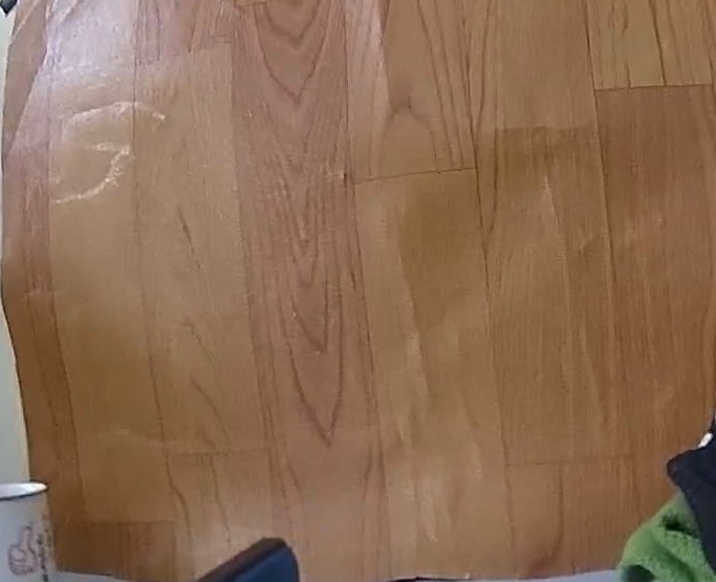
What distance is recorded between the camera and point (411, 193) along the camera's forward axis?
0.556m

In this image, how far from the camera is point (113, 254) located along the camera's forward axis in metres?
0.614

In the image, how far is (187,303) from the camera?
59.9cm

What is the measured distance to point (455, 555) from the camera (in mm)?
530

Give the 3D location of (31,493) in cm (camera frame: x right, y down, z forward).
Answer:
(-24.6, 13.8, 52.5)

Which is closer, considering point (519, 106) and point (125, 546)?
point (519, 106)

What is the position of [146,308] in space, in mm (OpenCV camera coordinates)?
(-170, 12, 607)

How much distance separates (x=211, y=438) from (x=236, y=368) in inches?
2.33

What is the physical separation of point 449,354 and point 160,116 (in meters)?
0.298

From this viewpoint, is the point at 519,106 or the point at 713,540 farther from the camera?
the point at 519,106

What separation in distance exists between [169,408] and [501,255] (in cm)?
28.5

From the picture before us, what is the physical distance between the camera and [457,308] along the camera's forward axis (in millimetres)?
549

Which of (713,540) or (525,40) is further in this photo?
(525,40)

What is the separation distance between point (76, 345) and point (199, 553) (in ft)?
0.646

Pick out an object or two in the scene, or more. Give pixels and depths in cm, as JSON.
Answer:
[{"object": "taped wood-grain sheet", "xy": [472, 190], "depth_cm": 54.7}, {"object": "white enamel mug", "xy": [0, 546], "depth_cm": 49.4}]

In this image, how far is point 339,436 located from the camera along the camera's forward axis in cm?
56.8

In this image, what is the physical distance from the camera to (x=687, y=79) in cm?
51.8

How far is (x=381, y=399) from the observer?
561 millimetres
